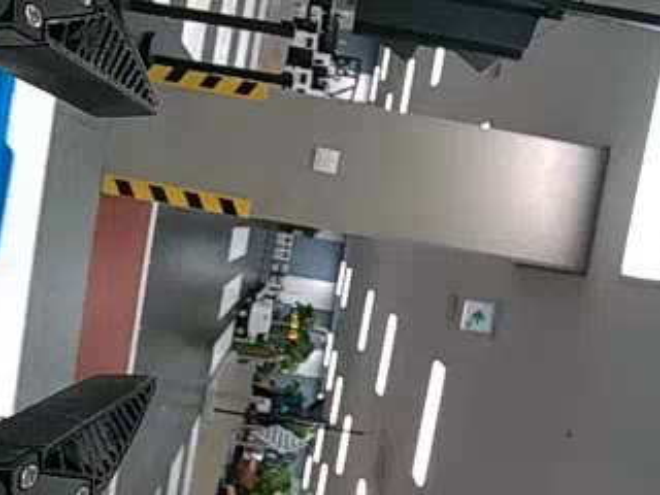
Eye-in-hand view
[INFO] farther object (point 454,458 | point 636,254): Point 454,458.
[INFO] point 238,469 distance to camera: 24.0 feet.
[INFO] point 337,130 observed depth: 7.7 feet.
